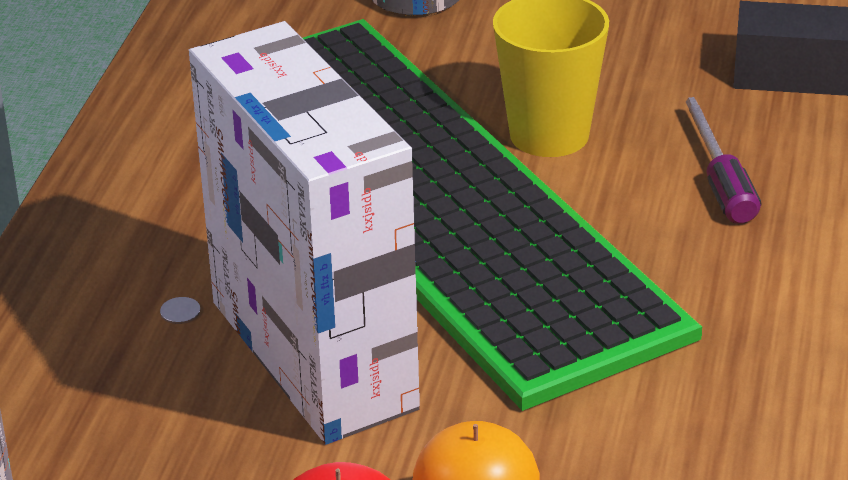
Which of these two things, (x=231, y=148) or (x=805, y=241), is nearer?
(x=231, y=148)

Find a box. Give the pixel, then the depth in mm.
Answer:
(309, 228), 1216 mm

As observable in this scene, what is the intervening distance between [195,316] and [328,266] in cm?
19.7

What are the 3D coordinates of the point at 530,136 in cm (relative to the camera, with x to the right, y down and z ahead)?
(7.3, -7.1, 153.5)

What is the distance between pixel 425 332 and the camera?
139.0 cm

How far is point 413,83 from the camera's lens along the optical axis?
5.225 feet

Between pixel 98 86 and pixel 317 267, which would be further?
pixel 98 86

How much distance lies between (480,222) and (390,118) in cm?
13.7

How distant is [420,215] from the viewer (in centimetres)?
146.2

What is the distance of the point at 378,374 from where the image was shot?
1.297 m

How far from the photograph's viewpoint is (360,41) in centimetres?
164.1

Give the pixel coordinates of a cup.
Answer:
(550, 78)

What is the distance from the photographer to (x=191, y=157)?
1.553 metres

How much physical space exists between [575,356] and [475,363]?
0.063 m

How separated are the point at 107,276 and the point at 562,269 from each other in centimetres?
29.4

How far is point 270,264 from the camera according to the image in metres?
1.294

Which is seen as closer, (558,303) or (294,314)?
(294,314)

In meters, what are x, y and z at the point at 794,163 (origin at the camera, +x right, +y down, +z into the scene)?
(0.254, -0.052, 1.531)

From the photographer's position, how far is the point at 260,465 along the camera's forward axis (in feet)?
4.246
